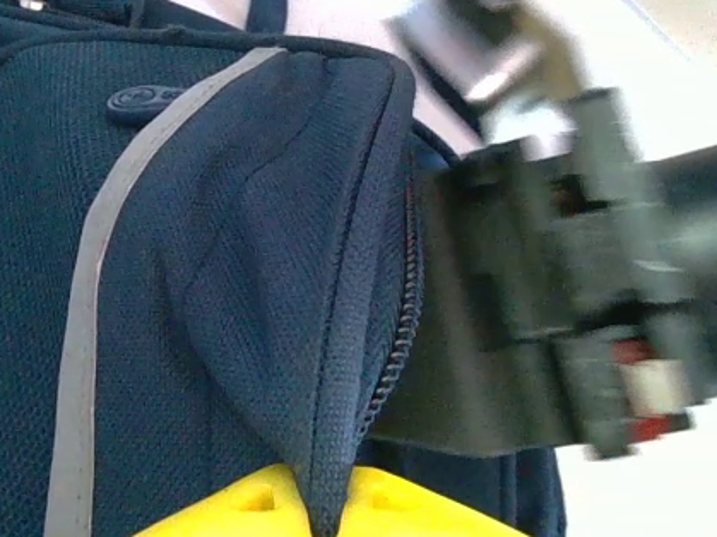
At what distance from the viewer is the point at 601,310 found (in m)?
0.13

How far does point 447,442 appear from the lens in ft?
0.45

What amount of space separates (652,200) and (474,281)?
0.124 feet

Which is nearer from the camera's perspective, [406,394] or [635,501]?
[406,394]

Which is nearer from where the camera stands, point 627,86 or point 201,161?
point 201,161

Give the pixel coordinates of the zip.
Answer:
(406, 310)

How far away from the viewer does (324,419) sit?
87mm

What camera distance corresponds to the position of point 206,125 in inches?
5.42

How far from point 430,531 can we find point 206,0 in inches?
14.90

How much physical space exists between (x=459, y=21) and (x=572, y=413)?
99 mm

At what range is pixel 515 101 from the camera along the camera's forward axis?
0.560 ft

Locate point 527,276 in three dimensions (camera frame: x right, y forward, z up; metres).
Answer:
(0.034, 0.140, -0.002)

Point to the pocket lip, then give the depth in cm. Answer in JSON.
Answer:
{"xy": [334, 342], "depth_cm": 9.3}

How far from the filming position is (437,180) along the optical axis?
0.15 meters

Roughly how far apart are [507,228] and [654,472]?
0.31 meters

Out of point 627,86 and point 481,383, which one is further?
point 627,86

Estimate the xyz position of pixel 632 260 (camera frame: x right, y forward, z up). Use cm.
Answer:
(4.9, 12.4, 0.1)

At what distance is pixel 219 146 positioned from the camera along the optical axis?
134mm

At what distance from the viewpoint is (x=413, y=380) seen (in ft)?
0.47
